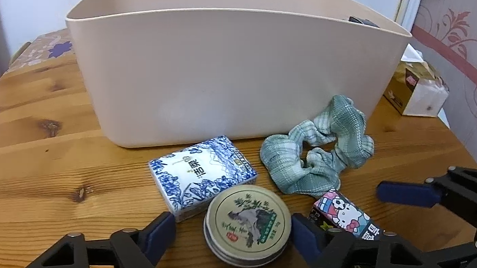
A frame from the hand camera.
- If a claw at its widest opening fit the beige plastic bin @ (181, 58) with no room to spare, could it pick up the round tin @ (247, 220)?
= yes
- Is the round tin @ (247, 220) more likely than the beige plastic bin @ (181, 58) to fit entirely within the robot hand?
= yes
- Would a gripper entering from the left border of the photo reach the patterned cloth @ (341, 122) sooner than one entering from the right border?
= no
